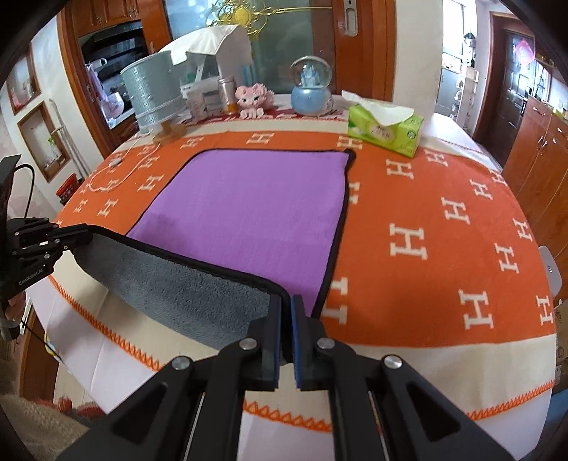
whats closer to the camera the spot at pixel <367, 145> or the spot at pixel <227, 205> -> The spot at pixel <227, 205> is in front.
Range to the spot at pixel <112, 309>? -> It's about 7.9 inches away.
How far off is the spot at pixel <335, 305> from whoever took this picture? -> It's roughly 7.4 inches from the lens.
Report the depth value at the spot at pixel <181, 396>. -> Around 1.8 inches.
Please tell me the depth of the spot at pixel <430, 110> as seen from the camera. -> About 20.0 inches.
